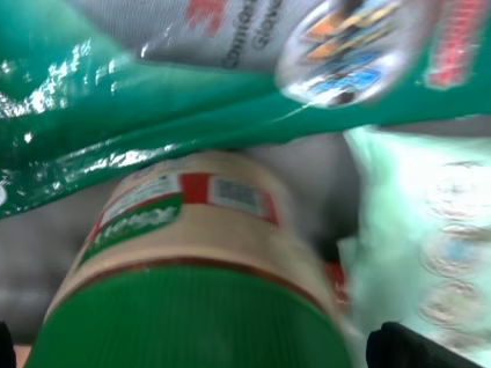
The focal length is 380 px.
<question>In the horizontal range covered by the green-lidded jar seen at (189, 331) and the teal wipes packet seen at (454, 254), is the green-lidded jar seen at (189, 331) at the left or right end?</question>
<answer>left</answer>
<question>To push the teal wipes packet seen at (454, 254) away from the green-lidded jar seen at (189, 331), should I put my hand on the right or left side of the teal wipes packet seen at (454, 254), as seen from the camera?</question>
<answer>left</answer>
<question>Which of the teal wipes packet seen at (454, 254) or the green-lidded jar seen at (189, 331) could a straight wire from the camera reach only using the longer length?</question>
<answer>the teal wipes packet</answer>
